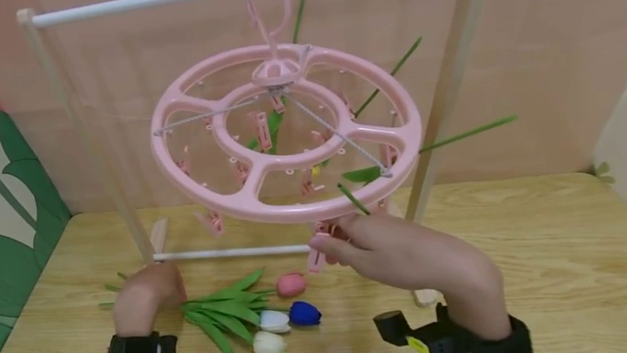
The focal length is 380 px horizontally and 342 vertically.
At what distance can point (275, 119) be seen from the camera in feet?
1.90

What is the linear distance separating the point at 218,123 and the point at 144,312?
0.833ft

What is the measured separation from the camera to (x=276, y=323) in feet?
1.67

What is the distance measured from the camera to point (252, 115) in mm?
505

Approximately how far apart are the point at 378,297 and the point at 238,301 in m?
0.22

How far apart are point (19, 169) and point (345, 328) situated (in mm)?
620

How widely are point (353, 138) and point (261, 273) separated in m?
0.31

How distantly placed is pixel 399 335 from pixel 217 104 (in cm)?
32.3

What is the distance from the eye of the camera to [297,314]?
0.53 m

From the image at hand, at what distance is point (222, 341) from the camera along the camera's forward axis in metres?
0.50

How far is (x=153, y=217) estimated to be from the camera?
0.72 meters

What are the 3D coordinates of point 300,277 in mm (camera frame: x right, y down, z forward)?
(-19, 171, 578)

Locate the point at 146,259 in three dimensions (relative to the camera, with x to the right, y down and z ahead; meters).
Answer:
(-0.285, 0.158, 0.601)

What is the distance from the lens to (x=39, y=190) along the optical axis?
632mm

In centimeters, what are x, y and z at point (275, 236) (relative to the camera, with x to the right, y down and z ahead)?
(-6.6, 11.8, 66.8)

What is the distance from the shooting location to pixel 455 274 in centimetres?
30.0

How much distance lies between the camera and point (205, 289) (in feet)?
1.91
